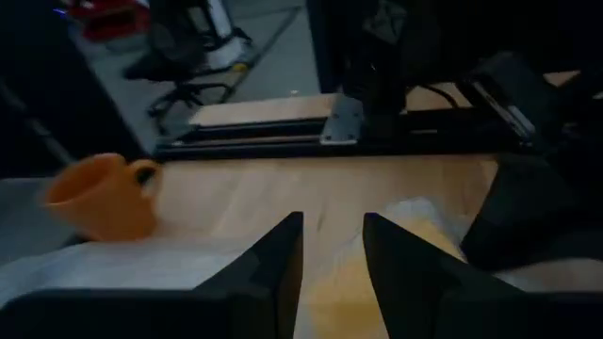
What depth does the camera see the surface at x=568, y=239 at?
174 millimeters
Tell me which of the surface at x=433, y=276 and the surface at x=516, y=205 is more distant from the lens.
the surface at x=516, y=205
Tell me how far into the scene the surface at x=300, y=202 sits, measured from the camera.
363 millimeters
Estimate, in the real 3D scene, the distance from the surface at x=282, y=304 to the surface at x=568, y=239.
193 millimeters
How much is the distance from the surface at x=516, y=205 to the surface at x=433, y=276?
157 millimeters
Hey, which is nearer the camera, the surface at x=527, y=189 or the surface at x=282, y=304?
the surface at x=282, y=304
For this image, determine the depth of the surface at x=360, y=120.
425 millimeters
